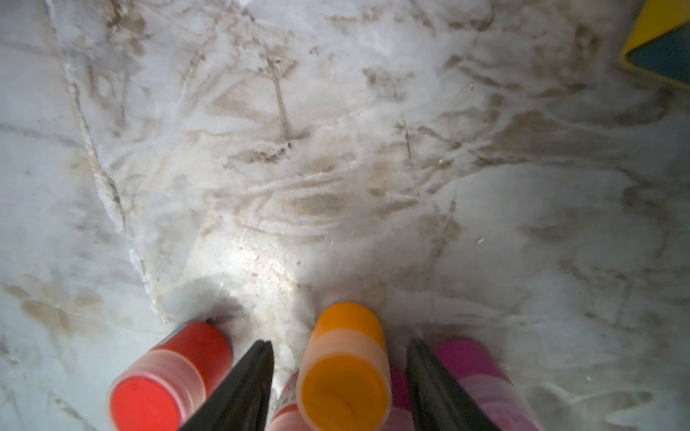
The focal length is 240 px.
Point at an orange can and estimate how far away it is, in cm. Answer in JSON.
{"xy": [343, 380], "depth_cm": 8.1}
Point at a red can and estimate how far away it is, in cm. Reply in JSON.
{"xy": [166, 385], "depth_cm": 9.2}
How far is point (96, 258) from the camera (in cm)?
12.5
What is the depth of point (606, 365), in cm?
10.7
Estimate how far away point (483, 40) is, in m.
0.096
